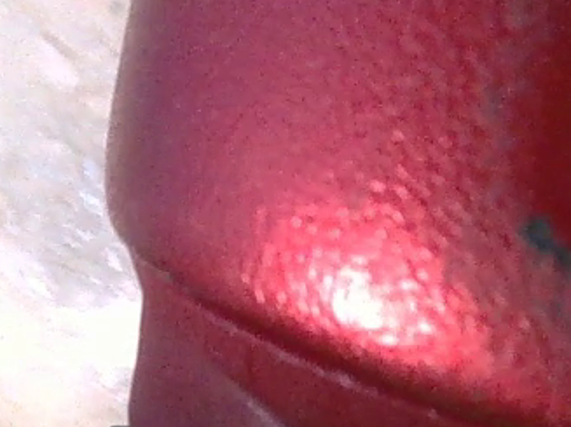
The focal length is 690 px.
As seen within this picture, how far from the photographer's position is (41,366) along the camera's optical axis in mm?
314

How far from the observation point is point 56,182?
12.05 inches

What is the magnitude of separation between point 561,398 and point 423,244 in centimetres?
1.4

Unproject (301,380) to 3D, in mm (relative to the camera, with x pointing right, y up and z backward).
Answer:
(1, -13, -55)

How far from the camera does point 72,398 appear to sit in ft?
1.024

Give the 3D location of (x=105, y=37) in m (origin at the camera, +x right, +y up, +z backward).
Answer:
(-0.078, 0.076, -0.296)

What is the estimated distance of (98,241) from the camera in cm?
30.3

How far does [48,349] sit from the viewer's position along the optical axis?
1.027ft

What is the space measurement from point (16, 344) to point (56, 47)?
0.456ft

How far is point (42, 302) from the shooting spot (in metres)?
0.312

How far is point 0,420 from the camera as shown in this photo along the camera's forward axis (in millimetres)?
321

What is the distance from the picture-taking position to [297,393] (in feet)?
0.181

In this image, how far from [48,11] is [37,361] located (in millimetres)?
161
